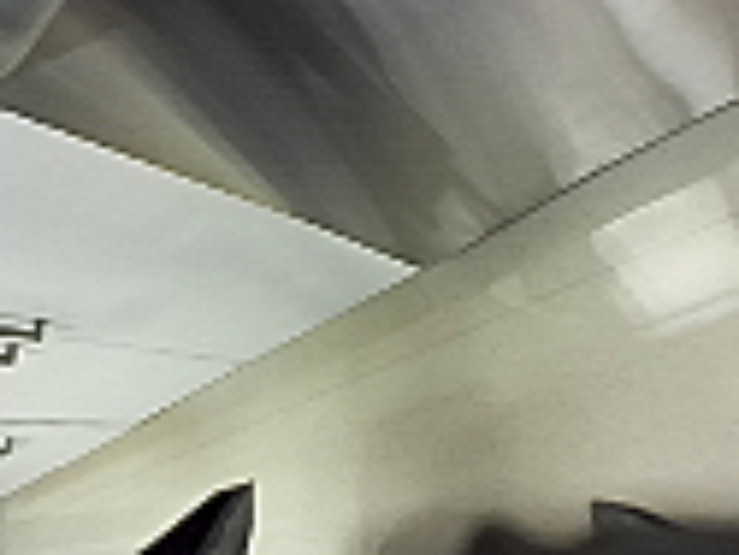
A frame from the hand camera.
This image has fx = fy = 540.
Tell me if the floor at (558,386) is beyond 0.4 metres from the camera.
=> yes
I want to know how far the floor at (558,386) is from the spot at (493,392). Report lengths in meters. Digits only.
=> 0.10
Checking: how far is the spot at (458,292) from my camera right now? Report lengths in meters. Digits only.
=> 0.97
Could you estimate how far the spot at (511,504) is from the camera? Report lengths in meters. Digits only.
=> 0.83
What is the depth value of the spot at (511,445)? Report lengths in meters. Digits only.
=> 0.85
